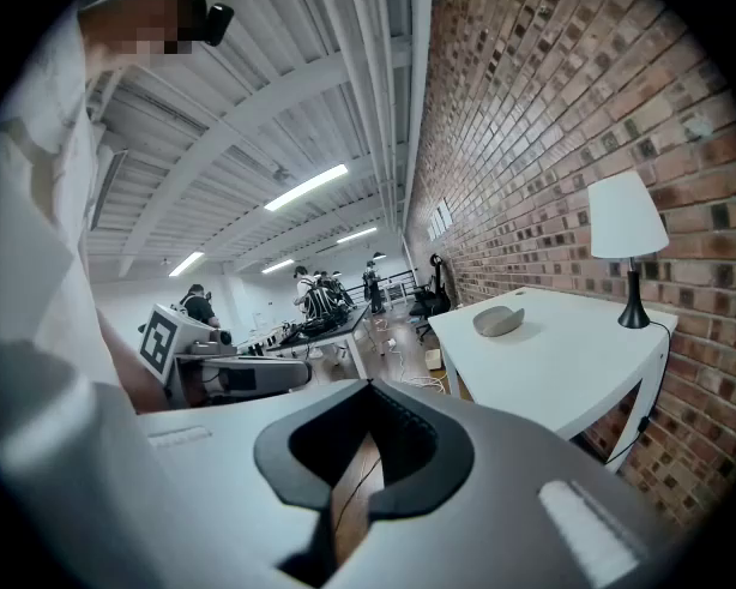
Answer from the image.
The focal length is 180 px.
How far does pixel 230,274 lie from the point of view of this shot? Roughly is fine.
approximately 4.3 m
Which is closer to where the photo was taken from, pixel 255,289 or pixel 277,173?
pixel 277,173
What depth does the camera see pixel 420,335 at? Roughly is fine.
approximately 2.7 m
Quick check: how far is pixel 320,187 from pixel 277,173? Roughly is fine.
approximately 1.1 m
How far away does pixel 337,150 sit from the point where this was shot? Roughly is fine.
approximately 2.1 m
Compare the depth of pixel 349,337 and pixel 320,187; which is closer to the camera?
pixel 349,337
